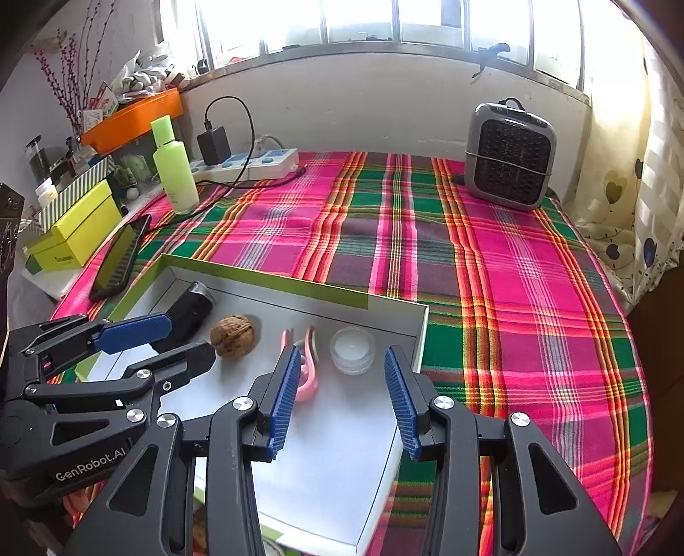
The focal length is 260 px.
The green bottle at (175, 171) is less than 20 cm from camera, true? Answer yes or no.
No
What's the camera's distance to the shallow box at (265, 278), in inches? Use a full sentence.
Measured from the camera, the shallow box at (265, 278) is 7 in away.
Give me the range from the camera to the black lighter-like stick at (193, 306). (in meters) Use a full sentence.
From the viewpoint of this photo, the black lighter-like stick at (193, 306) is 0.18 m away.
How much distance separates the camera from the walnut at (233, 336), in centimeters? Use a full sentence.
In this image, the depth of the walnut at (233, 336) is roughly 16 cm.
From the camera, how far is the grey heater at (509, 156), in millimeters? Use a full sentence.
The estimated depth of the grey heater at (509, 156) from the camera is 240 mm.
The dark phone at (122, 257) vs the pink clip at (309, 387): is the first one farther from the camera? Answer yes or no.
Yes
